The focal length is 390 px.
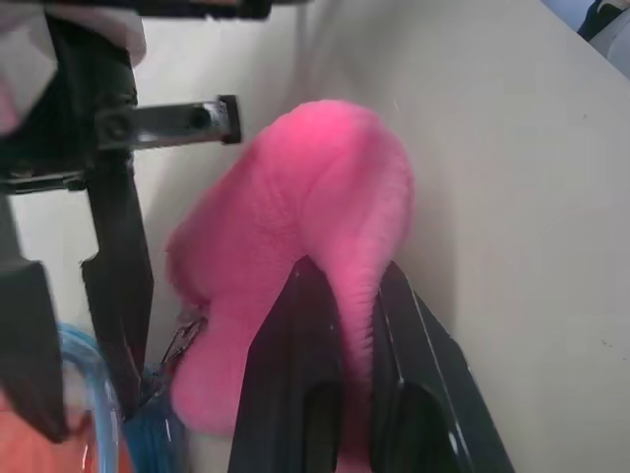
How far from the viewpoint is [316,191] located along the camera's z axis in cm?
8.5

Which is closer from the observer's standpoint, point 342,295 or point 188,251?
point 342,295

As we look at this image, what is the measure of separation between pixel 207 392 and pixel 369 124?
3.43 inches

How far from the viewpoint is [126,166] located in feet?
0.352

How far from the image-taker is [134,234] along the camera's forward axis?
111 mm

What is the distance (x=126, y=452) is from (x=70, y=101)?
0.336 feet

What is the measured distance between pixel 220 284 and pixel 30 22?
79mm

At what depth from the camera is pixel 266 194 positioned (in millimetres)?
105

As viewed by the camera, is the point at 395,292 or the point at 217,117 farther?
the point at 217,117

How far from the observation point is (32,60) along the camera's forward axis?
0.263 feet

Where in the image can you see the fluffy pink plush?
(295,247)

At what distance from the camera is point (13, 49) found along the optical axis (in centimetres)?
7.5

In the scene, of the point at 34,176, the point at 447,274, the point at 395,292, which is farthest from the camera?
the point at 447,274

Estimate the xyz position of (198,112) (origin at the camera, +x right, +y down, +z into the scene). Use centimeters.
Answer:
(-2.9, -3.2, 9.7)

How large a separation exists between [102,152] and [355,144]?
68 millimetres

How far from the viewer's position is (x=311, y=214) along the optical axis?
0.270 feet

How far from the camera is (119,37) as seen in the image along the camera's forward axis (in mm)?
99

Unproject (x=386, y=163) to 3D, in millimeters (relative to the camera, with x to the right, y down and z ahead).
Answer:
(14, -15, 77)
